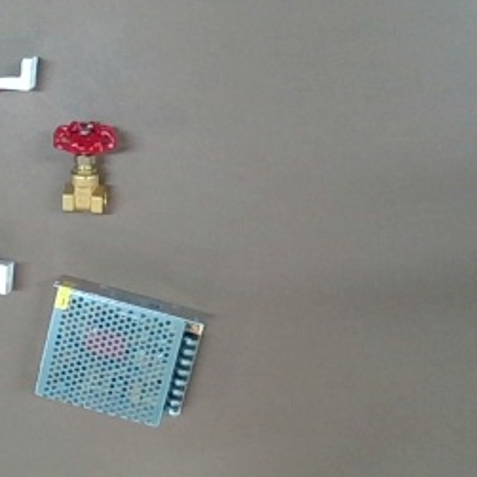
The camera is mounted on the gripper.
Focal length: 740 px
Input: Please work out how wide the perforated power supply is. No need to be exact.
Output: Roughly 126 mm.
